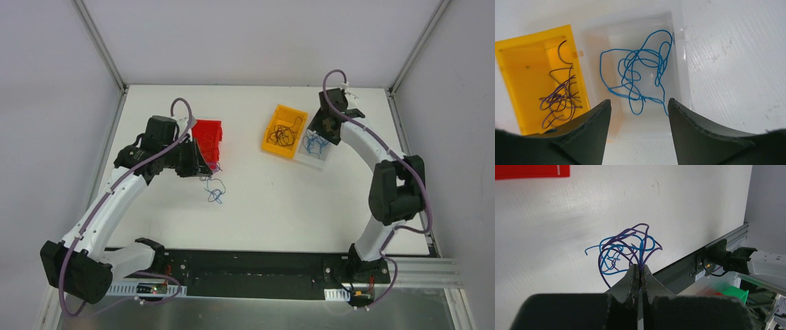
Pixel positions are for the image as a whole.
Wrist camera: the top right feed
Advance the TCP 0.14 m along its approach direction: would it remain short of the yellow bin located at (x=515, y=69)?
no

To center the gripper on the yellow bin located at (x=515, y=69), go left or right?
left

